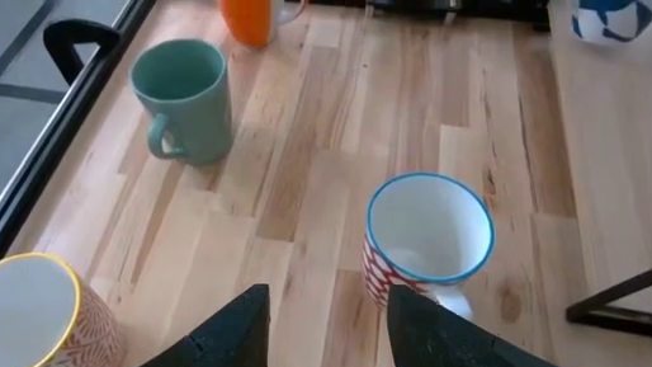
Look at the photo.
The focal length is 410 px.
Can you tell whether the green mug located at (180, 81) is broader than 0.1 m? No
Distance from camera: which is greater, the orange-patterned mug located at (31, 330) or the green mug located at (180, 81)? green mug
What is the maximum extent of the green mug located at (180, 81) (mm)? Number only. 118
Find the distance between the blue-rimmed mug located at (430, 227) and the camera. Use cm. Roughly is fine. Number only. 31
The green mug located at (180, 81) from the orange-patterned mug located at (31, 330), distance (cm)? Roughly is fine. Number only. 28
